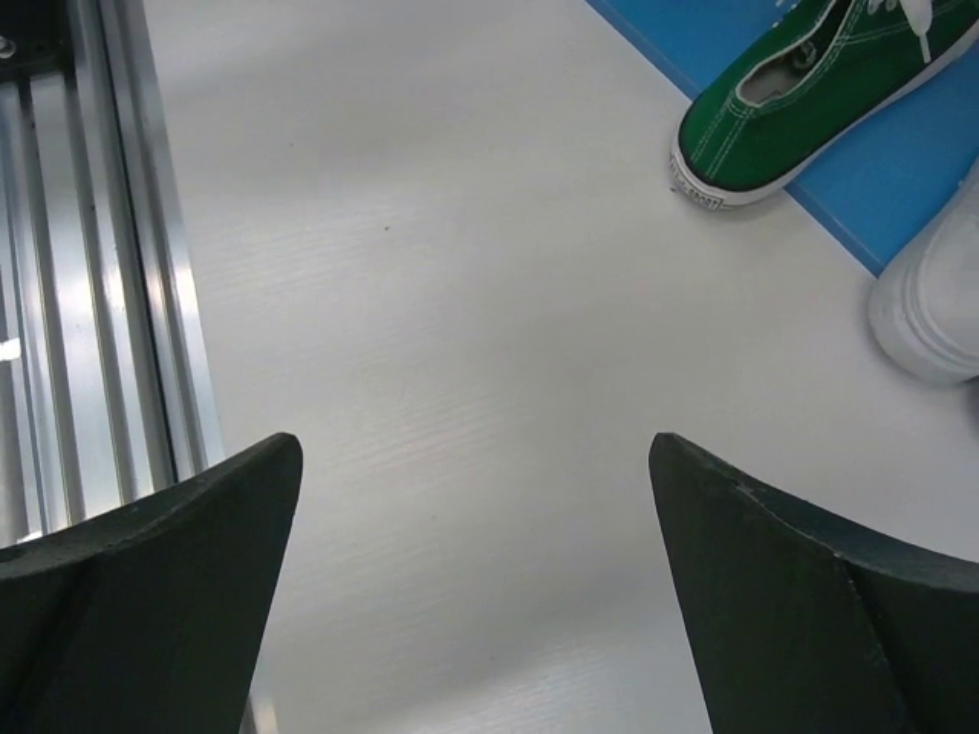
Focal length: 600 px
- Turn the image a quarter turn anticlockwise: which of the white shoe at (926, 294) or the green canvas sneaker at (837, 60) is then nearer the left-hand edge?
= the green canvas sneaker
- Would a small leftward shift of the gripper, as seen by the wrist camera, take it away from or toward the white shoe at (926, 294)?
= away from
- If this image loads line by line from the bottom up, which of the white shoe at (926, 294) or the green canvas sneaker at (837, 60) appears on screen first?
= the white shoe
